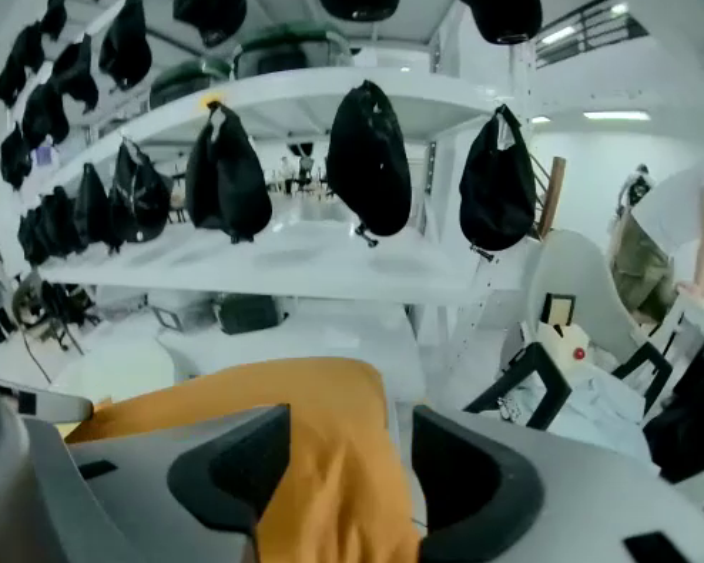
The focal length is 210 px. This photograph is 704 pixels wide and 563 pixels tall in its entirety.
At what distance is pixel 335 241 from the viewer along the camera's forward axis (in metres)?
0.69

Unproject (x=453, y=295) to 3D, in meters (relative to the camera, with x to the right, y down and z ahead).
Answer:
(0.242, 0.031, 0.481)

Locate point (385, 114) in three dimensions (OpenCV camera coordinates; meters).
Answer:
(0.048, -0.241, 0.271)

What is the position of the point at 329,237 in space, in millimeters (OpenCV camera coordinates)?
(-75, -152, 730)

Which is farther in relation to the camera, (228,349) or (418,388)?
(228,349)

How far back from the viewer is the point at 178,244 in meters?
0.66

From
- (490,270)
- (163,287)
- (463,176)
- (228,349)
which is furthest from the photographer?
(228,349)

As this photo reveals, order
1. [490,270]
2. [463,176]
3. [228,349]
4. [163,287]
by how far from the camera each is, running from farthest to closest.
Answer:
[228,349] > [163,287] > [490,270] > [463,176]

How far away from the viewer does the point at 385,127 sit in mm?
262

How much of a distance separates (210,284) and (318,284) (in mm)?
285

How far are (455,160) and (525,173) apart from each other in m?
0.50

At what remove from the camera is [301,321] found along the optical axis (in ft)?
3.27

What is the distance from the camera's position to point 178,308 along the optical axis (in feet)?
2.56

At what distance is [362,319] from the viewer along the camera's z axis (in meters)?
1.02

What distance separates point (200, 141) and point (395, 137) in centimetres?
32.3

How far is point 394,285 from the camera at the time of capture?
0.48 meters

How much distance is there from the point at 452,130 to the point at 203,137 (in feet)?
2.24

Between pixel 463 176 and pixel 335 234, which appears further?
pixel 335 234

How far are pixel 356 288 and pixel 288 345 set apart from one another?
0.53m

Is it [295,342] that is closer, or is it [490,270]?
[490,270]

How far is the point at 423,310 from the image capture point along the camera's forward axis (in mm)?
1007

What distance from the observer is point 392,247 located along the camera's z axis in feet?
2.23

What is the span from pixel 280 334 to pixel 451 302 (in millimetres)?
728
